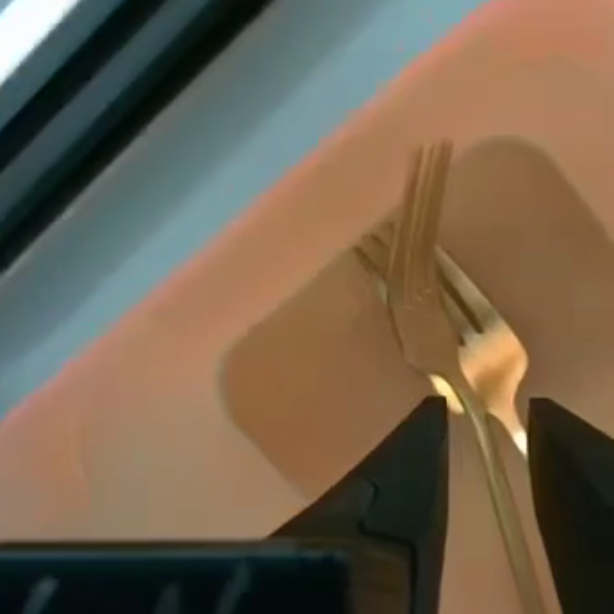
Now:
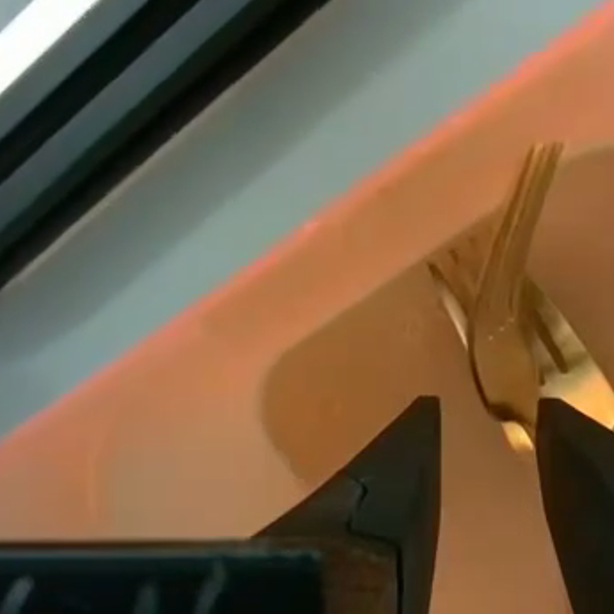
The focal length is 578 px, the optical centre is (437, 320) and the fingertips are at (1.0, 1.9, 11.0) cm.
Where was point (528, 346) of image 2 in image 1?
[447, 313]
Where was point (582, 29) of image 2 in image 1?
[461, 35]
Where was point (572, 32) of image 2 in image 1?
[453, 38]
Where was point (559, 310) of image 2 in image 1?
[467, 276]
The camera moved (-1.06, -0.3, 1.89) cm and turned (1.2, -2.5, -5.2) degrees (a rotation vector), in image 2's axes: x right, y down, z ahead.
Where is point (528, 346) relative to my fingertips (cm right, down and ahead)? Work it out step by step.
Match in image 1: (447, 313)
Lens distortion: small
With the camera's turn undone = (447, 313) rotated by (-1.2, 2.5, 5.2) degrees = (472, 327)
Shift in x = 472 − 528 = -56 px
Pixels from centre = 472 − 437 = 35 px
Depth = (focal length × move right − pixels from centre × move ahead) ÷ shift = (578 × (-1.06) − 35 × 1.89) ÷ (-56) = (-612.68 − 66.15) ÷ (-56) = -678.83 ÷ (-56) = 12.1 cm
Right of the camera = (x − centre x) × depth ÷ focal length = (528 − 437) × 12.1 ÷ 578 = 1.9 cm
Down from the camera = (y − centre y) × depth ÷ focal length = (346 − 320) × 12.1 ÷ 578 = 0.5 cm
Offset = (right, down, depth) − fingertips = (1.9, 0.5, 12.1) − (1.0, 1.9, 11.0) = (0.9, -1.4, 1.1) cm
Between the fingers? no
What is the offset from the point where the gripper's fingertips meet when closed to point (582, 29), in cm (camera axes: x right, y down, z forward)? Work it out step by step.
Match in image 1: (461, 35)
Lens distortion: small
With the camera's turn undone = (461, 35) rotated by (-1.2, 2.5, 5.2) degrees = (511, 53)
Shift in x = 511 − 582 = -71 px
Pixels from centre = 511 − 437 = 74 px
Depth = (focal length × move right − pixels from centre × move ahead) ÷ shift = (578 × (-1.06) − 74 × 1.89) ÷ (-71) = (-612.68 − 139.86) ÷ (-71) = -752.54 ÷ (-71) = 10.6 cm
Right of the camera = (x − centre x) × depth ÷ focal length = (582 − 437) × 10.6 ÷ 578 = 2.7 cm
Down from the camera = (y − centre y) × depth ÷ focal length = (29 − 320) × 10.6 ÷ 578 = -5.3 cm
Offset = (right, down, depth) − fingertips = (2.7, -5.3, 10.6) − (1.0, 1.9, 11.0) = (1.7, -7.2, -0.4) cm
Between the fingers? no
